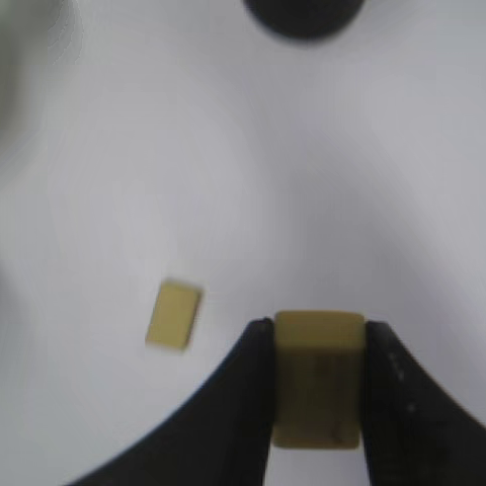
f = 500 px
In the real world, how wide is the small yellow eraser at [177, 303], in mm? Approximately 23mm.
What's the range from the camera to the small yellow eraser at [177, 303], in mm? That's 282mm.
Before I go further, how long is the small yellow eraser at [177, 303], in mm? Probably 35mm.
